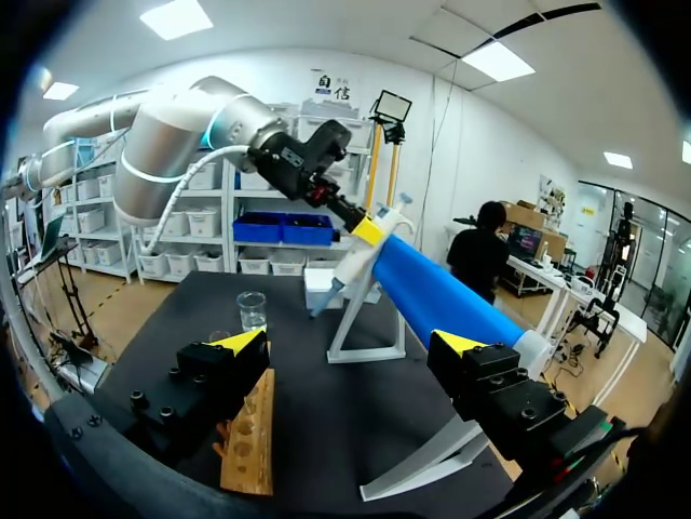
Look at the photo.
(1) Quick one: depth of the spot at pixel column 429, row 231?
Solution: 2.697 metres
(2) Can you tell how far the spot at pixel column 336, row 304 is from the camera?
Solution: 0.612 metres
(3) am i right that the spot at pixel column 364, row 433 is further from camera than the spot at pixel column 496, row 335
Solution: Yes
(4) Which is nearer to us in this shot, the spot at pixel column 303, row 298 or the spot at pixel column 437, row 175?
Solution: The spot at pixel column 303, row 298
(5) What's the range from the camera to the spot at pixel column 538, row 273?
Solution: 1.204 metres
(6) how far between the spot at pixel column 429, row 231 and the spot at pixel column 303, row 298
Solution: 2.368 metres
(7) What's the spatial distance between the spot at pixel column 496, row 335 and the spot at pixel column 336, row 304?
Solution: 0.511 metres
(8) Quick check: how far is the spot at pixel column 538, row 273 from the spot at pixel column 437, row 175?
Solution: 1.692 metres
